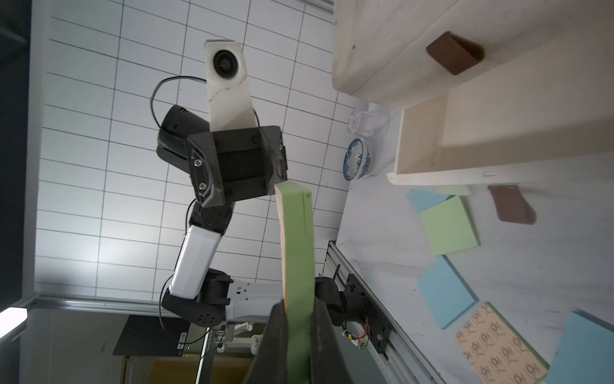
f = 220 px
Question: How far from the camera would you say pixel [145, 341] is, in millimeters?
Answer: Approximately 813mm.

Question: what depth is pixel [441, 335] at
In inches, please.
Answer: Approximately 13.5in.

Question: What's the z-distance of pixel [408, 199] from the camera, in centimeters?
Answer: Approximately 46.7cm.

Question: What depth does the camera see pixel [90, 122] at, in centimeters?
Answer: Approximately 62.4cm.

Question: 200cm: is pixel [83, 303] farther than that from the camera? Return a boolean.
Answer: False

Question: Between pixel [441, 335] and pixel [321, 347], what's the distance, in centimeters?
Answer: Approximately 39.2cm.

